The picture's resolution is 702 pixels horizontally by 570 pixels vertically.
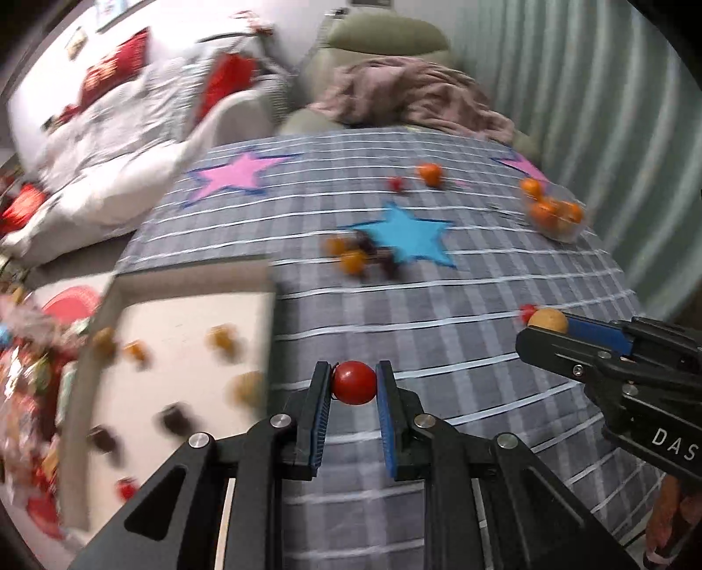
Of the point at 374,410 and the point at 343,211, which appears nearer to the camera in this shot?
the point at 374,410

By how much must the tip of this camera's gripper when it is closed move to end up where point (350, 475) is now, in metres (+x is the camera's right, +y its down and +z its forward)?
(-0.002, 0.081, 0.021)

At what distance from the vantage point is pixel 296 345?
0.211 metres

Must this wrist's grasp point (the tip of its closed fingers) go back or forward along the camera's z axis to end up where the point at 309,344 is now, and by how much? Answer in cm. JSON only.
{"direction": "forward", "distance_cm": 8.1}

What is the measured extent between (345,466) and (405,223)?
0.856 ft

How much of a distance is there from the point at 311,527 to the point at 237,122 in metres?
0.995

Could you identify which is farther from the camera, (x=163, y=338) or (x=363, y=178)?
(x=363, y=178)

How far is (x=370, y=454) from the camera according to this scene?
0.161 m

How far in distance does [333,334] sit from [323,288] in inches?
1.96

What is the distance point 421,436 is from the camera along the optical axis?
74mm

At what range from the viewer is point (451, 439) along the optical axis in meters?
0.069

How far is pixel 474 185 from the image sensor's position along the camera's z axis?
0.376m

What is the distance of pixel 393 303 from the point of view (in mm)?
237

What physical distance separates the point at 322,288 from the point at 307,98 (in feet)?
4.575

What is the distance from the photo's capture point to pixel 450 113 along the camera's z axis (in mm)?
726

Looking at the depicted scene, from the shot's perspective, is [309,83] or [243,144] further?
[309,83]

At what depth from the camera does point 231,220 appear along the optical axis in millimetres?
316

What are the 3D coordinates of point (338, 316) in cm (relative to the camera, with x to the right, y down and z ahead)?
(-1.4, 1.4, 22.8)

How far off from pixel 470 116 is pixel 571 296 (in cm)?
81.4

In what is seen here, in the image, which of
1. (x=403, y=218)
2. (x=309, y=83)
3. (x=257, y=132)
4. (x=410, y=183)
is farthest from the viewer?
(x=309, y=83)

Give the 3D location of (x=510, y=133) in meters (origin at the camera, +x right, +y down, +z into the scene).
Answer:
(0.568, -0.602, 0.722)

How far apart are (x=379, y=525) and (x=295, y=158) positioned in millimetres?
516

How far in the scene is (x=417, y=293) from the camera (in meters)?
0.244

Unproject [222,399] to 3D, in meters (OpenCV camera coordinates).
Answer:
(-0.100, 0.076, 0.178)

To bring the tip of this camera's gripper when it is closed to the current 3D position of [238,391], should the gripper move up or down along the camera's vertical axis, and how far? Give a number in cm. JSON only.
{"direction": "down", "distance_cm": 2.8}

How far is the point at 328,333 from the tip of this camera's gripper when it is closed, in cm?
9.0

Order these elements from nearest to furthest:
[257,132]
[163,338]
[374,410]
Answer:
[374,410] → [163,338] → [257,132]
